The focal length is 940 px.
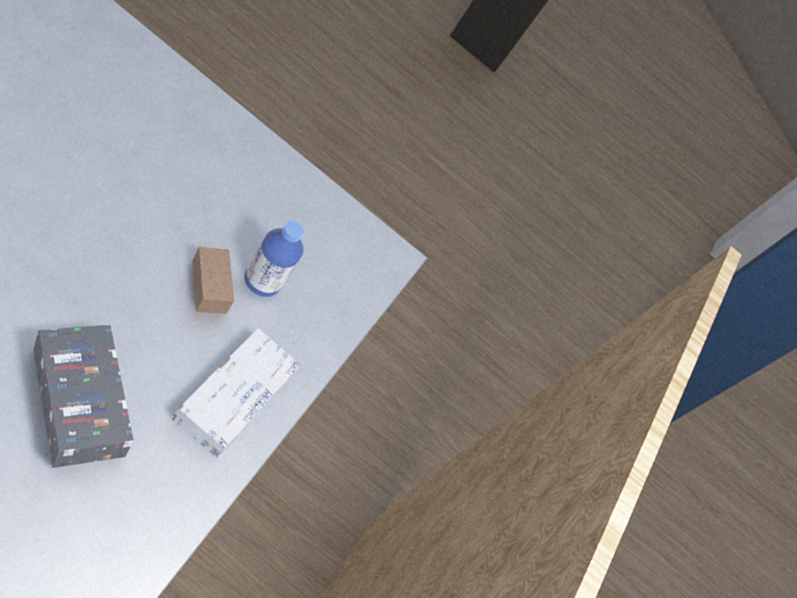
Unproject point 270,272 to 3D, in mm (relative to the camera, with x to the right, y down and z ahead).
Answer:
(-199, -41, 1457)

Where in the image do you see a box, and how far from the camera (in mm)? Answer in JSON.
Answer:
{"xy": [82, 395], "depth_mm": 1245}

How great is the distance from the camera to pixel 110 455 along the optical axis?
126.5cm

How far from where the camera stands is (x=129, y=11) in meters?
2.94

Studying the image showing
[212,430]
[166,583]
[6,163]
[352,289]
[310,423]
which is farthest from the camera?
[310,423]

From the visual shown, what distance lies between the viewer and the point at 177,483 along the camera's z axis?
130.4cm

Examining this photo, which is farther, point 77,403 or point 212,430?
point 212,430

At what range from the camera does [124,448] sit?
125.7 cm

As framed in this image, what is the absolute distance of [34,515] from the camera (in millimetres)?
1205

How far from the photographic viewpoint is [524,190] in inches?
130.51

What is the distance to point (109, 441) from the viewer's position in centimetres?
123.0

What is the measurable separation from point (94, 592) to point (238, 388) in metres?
0.34

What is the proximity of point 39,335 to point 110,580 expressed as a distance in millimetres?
337

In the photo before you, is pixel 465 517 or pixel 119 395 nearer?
pixel 119 395

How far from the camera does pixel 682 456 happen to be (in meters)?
3.01

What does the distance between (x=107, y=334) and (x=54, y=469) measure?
19.3cm

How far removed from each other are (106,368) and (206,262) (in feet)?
0.82

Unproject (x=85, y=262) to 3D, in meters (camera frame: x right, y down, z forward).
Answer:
(-0.471, -0.056, 1.411)
